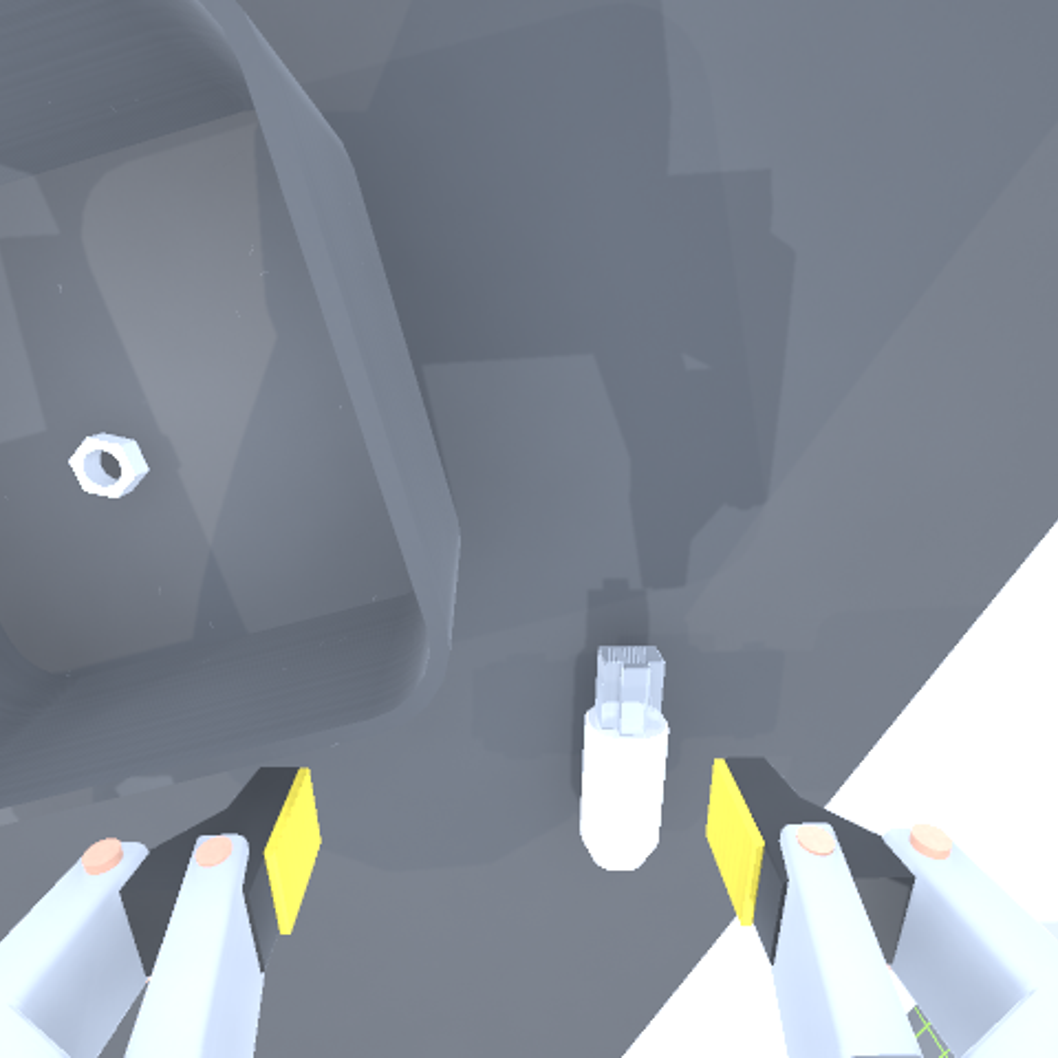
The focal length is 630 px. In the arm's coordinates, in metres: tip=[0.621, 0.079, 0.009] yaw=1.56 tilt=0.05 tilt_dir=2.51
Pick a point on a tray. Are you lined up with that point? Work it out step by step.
Tray: at (49, 314)
Going straight down, the gripper lands at: (505, 701)
Error right in the picture ≈ -0.075 m
Error up in the picture ≈ 0.080 m
Picture right, in the arm's axes = (cos(yaw), sin(yaw)) = (cos(1.56), sin(1.56)) = (0.011, 1.000)
Picture up, in the arm's axes = (-sin(yaw), cos(yaw)) = (-1.000, 0.011)
Move = error right · picture right + error up · picture up = -0.075 · (0.011, 1.000) + 0.080 · (-1.000, 0.011) = (-0.081, -0.074) m
New position = tip + move = (0.621, 0.079) + (-0.081, -0.074) = (0.540, 0.005) m
Distance to move = √((-0.081)² + (-0.074)²) = 0.110 m
Lined up (within 0.02 m)? 0.110 ≥ 0.02, so no
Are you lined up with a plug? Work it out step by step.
Plug: at (624, 757)
Going straight down, the gripper lands at: (505, 701)
Error right in the picture ≈ 0.022 m
Error up in the picture ≈ -0.004 m
Picture right, in the arm's axes = (cos(yaw), sin(yaw)) = (cos(1.56), sin(1.56)) = (0.011, 1.000)
Picture up, in the arm's axes = (-sin(yaw), cos(yaw)) = (-1.000, 0.011)
Move = error right · picture right + error up · picture up = 0.022 · (0.011, 1.000) + (-0.004) · (-1.000, 0.011) = (0.004, 0.022) m
New position = tip + move = (0.621, 0.079) + (0.004, 0.022) = (0.625, 0.101) m
Distance to move = √(0.004² + 0.022²) = 0.022 m
Lined up (within 0.02 m)? 0.022 ≥ 0.02, so no
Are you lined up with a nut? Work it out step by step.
Nut: at (98, 474)
Going straight down, the gripper lands at: (505, 701)
Error right in the picture ≈ -0.072 m
Error up in the picture ≈ 0.053 m
Picture right, in the arm's axes = (cos(yaw), sin(yaw)) = (cos(1.56), sin(1.56)) = (0.011, 1.000)
Picture up, in the arm's axes = (-sin(yaw), cos(yaw)) = (-1.000, 0.011)
Move = error right · picture right + error up · picture up = -0.072 · (0.011, 1.000) + 0.053 · (-1.000, 0.011) = (-0.054, -0.071) m
New position = tip + move = (0.621, 0.079) + (-0.054, -0.071) = (0.567, 0.008) m
Distance to move = √((-0.054)² + (-0.071)²) = 0.089 m
Lined up (within 0.02 m)? 0.089 ≥ 0.02, so no
